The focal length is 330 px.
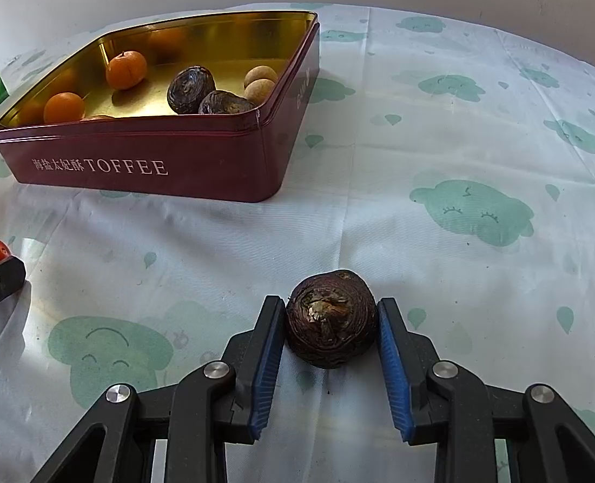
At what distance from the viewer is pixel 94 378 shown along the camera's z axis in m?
0.12

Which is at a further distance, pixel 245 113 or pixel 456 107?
pixel 456 107

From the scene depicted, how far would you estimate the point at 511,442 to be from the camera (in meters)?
0.06

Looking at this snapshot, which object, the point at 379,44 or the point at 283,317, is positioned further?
the point at 379,44

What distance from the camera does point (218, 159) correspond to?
0.15m

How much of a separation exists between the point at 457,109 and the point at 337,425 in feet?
0.74

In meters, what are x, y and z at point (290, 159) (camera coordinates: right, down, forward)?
(-0.005, -0.047, 0.187)

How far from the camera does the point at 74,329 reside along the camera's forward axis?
129mm

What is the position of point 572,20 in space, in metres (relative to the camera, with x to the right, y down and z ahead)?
(0.490, -0.400, 0.345)

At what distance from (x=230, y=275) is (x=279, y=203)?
0.150ft

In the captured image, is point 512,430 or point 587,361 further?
point 587,361

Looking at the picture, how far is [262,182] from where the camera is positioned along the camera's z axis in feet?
0.53

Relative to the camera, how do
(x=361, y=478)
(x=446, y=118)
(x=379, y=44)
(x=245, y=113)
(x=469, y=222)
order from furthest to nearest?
(x=379, y=44), (x=446, y=118), (x=469, y=222), (x=245, y=113), (x=361, y=478)

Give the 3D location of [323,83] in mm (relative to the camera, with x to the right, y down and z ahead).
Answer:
(18, -124, 241)

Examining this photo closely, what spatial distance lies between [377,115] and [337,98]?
36 millimetres

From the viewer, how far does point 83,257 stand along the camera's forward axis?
15.3 centimetres

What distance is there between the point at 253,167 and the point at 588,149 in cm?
26.6

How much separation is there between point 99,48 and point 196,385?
0.35 m

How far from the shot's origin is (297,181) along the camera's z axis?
175mm

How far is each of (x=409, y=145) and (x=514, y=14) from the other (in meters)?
0.50

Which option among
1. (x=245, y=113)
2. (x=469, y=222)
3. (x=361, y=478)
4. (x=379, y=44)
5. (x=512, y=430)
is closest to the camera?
(x=512, y=430)

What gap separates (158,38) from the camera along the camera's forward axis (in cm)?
26.5

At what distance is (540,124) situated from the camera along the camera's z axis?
20.7cm
